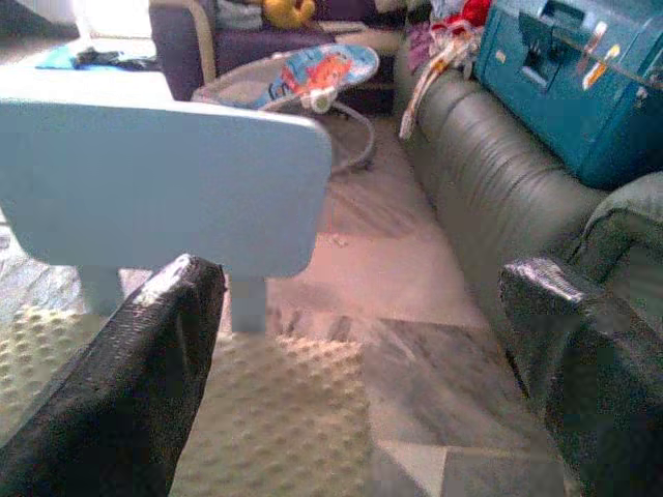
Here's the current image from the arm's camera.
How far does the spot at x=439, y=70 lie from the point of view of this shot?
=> Around 121.9 cm
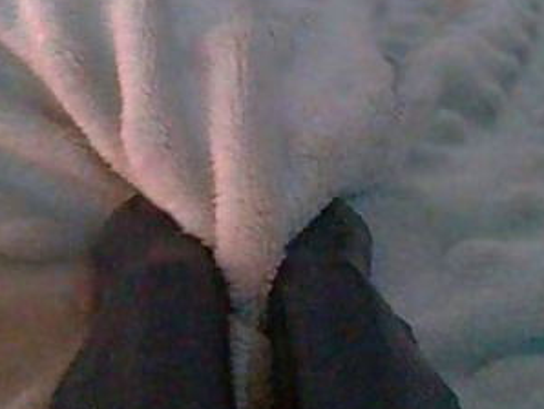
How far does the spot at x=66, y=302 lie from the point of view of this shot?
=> Around 9.0 cm
